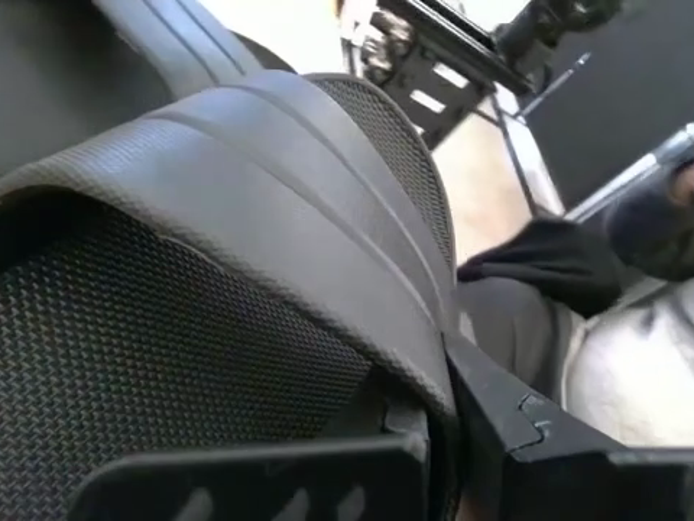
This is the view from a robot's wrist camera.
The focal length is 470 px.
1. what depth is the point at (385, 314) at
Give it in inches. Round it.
The point at (385, 314) appears at a camera distance of 3 inches.
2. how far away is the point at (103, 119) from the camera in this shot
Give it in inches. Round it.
The range from the camera to the point at (103, 119) is 8 inches.
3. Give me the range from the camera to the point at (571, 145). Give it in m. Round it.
The distance between the lens and the point at (571, 145) is 2.78 metres.
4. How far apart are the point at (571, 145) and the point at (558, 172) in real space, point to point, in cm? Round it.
From the point at (571, 145) to the point at (558, 172) it is 18 centimetres.
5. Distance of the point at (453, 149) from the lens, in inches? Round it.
The camera sees the point at (453, 149) at a depth of 95 inches.
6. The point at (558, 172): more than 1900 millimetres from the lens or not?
Yes
